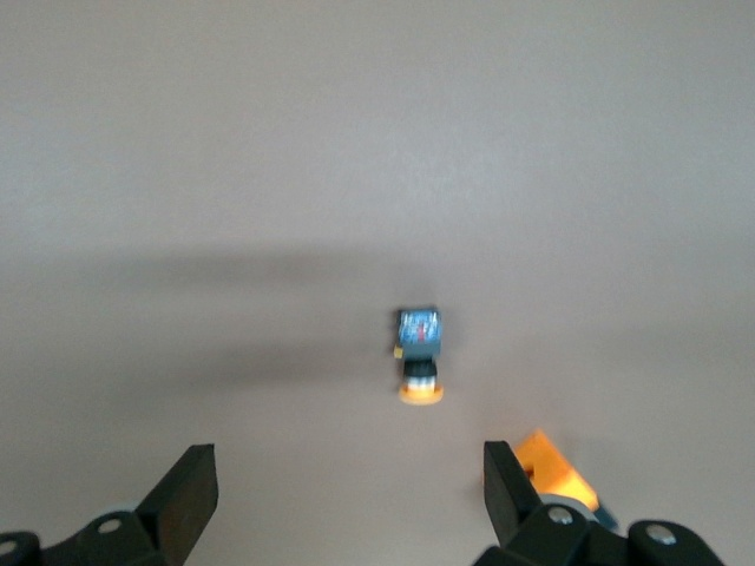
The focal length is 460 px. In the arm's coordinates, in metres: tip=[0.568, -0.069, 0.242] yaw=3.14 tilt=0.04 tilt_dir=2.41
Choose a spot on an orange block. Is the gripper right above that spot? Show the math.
Orange block: at (551, 474)
Going straight down, the gripper lands at: (357, 314)
Gap right in the picture ≈ 0.156 m
Gap up in the picture ≈ -0.128 m
Picture right, in the arm's axes = (cos(yaw), sin(yaw)) = (cos(3.14), sin(3.14)) = (-1.000, 0.002)
Picture up, in the arm's axes = (-sin(yaw), cos(yaw)) = (-0.002, -1.000)
Move = gap right · picture right + gap up · picture up = 0.156 · (-1.000, 0.002) + (-0.128) · (-0.002, -1.000) = (-0.156, 0.128) m
New position = tip + move = (0.568, -0.069) + (-0.156, 0.128) = (0.412, 0.059) m
Distance to move = √((-0.156)² + 0.128²) = 0.202 m
Lined up (within 0.02 m)? 0.202 ≥ 0.02, so no
